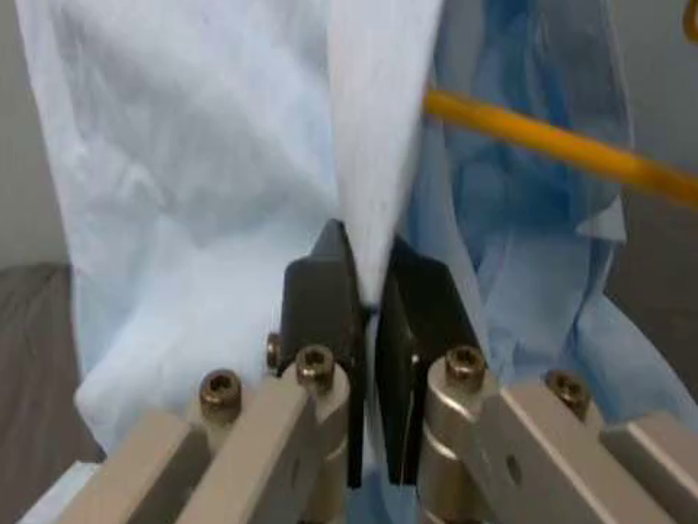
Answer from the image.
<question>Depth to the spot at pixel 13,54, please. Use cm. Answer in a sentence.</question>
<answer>The depth is 53.9cm.</answer>
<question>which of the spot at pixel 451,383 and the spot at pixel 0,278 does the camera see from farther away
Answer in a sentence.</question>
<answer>The spot at pixel 0,278 is the farther one.</answer>
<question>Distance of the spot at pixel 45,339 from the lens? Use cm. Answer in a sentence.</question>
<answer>The camera is 56.8cm from the spot at pixel 45,339.</answer>
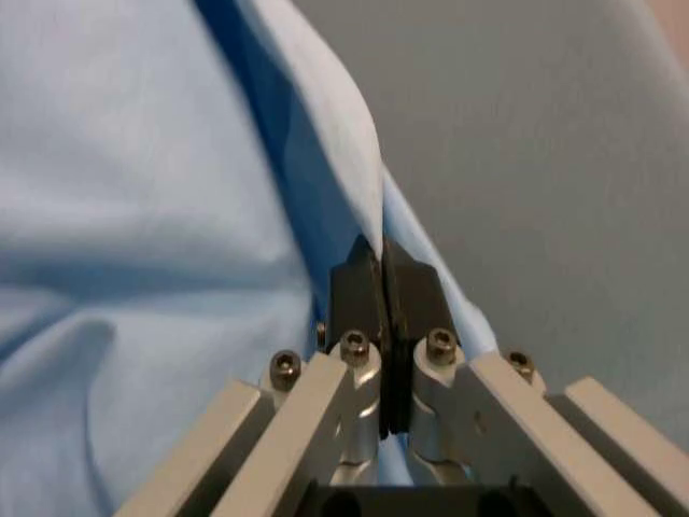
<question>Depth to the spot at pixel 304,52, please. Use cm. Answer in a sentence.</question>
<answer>The depth is 13.5cm.</answer>
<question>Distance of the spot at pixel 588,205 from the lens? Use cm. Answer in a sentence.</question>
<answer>The camera is 41.8cm from the spot at pixel 588,205.</answer>
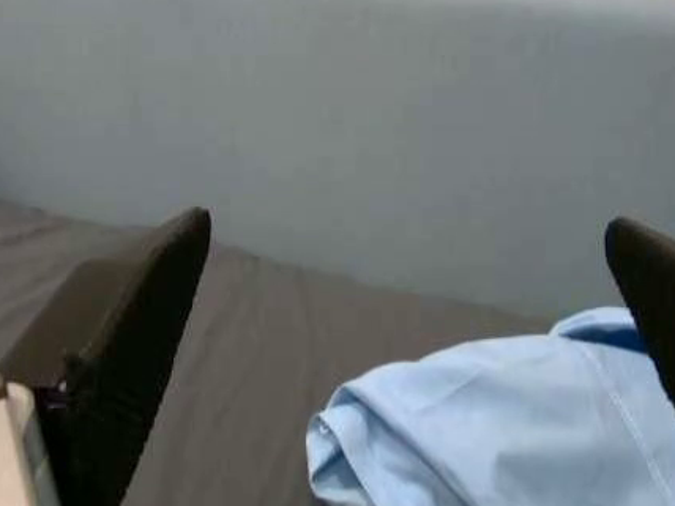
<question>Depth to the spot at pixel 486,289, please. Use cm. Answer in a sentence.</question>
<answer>The depth is 80.4cm.</answer>
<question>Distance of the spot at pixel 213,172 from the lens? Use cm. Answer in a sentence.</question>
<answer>The camera is 86.9cm from the spot at pixel 213,172.</answer>
